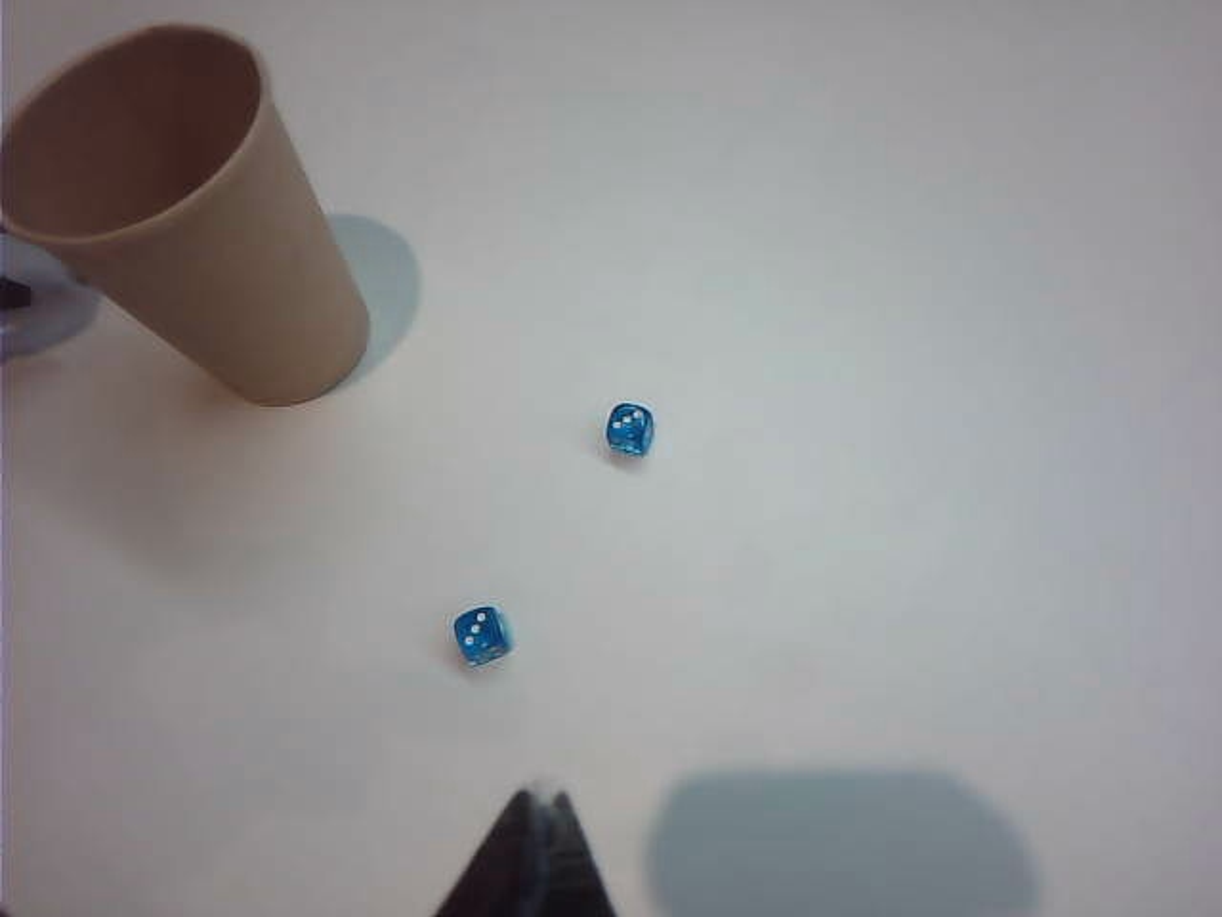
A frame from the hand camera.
Q: To stop the blue die at column 482, row 629 from being pushed sideways into the tan paper cup, which side of the blue die at column 482, row 629 should a stopper go on, right or left, as the camera sees it?
A: left
Q: If I drag the blue die at column 482, row 629 straight toward the tan paper cup, which way does it move in the image, right or left?
A: left
Q: In a coordinate system for this image where y increases upward, would the tan paper cup get a higher y value than the blue die at column 482, row 629?
A: yes
Q: With y measured downward from the top of the image, whose center has the lower y number, the blue die at column 482, row 629 or the tan paper cup?
A: the tan paper cup
